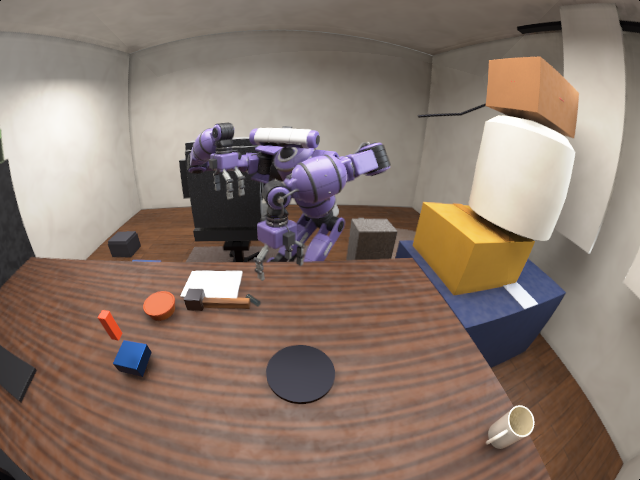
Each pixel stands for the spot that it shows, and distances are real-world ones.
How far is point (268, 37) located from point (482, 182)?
10.857ft

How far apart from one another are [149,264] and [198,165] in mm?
516

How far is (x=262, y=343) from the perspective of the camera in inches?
25.41

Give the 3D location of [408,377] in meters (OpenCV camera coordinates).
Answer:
(0.243, 0.378, 0.557)

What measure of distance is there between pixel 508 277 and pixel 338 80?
10.545ft

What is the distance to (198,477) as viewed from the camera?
27.8 cm

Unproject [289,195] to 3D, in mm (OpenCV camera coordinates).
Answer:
(-80, -116, 617)

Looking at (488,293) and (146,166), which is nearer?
(488,293)

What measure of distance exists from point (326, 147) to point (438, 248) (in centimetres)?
268.4

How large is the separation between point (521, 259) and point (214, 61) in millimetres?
4019

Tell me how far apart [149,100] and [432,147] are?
4447mm

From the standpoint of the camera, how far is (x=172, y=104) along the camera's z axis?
2704 mm

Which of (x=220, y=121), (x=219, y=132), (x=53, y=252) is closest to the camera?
(x=219, y=132)

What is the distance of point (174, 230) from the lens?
276.4 cm

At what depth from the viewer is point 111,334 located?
401mm

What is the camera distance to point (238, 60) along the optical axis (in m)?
2.58

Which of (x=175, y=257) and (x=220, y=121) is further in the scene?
(x=220, y=121)

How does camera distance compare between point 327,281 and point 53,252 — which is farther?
point 53,252

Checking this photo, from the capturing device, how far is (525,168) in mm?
766

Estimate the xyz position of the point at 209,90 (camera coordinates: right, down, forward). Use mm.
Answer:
(-1579, -2137, 2726)

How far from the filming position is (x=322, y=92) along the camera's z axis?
9.803 feet

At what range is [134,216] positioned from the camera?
10.177ft

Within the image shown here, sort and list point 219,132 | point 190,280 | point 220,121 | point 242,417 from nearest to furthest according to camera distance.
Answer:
point 242,417 → point 219,132 → point 190,280 → point 220,121
